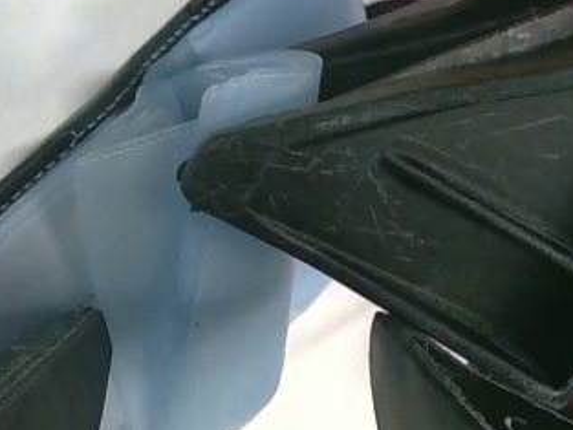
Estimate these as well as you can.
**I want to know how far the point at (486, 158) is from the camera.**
12.9 cm

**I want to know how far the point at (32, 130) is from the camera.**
13.6 cm

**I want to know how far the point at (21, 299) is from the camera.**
13.9 cm

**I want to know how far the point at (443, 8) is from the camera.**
16.9 cm

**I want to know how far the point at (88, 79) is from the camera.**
14.5 cm

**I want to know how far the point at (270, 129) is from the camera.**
12.5 cm

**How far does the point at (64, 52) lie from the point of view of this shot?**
13.8 cm

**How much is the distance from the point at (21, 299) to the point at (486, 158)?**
9.2 cm

